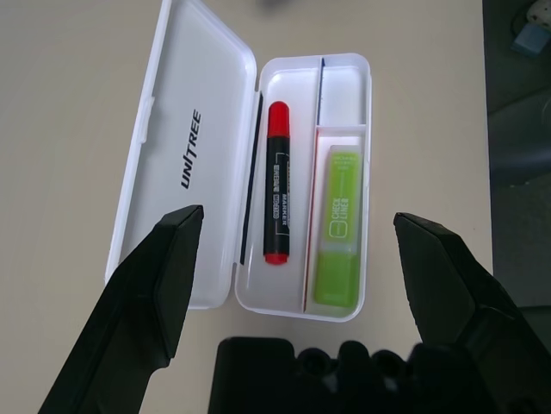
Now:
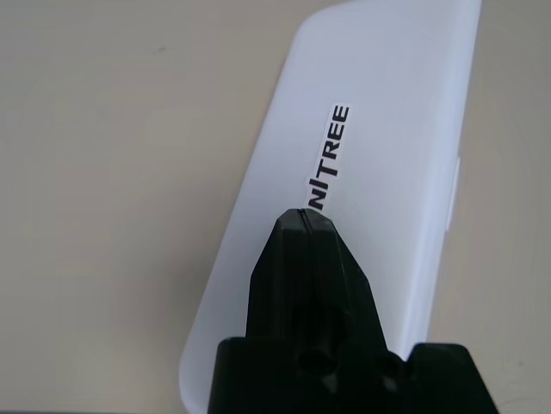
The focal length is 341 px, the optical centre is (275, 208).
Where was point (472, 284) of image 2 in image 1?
[401, 205]
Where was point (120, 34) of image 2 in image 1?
[139, 92]
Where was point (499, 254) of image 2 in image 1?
[417, 182]
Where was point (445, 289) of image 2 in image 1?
[384, 213]
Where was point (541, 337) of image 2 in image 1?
[450, 229]
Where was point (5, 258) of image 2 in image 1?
[104, 256]
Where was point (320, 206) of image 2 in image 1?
[287, 176]
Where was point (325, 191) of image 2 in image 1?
[288, 166]
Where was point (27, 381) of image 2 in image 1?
hidden
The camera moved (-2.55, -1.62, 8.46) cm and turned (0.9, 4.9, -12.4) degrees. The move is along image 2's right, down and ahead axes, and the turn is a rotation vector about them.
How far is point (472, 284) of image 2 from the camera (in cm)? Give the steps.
In image 1: (401, 205)
Lens distortion: small
Corrected for the turn = (401, 205) rotated by (-0.9, -4.9, 12.4) degrees = (366, 234)
Parallax in x = 366 − 472 = -106 px
Pixels from centre = 366 − 275 = 91 px
Depth = (focal length × move right − pixels from centre × move ahead) / parallax = (341 × (-2.55) − 91 × 8.46) / (-106) = (-869.55 − 769.86) / (-106) = -1639.41 / (-106) = 15.5 cm
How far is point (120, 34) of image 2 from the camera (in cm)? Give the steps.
In image 1: (139, 92)
Lens distortion: small
Corrected for the turn = (139, 92) rotated by (-0.9, -4.9, 12.4) degrees = (134, 64)
Parallax in y = 64 − 34 = 30 px
Pixels from centre = 64 − 208 = -144 px
Depth = (focal length × move down − pixels from centre × move ahead) / parallax = (341 × (-1.62) − (-144) × 8.46) / 30 = (-552.42 − (-1218.24)) / 30 = 665.82 / 30 = 22.2 cm
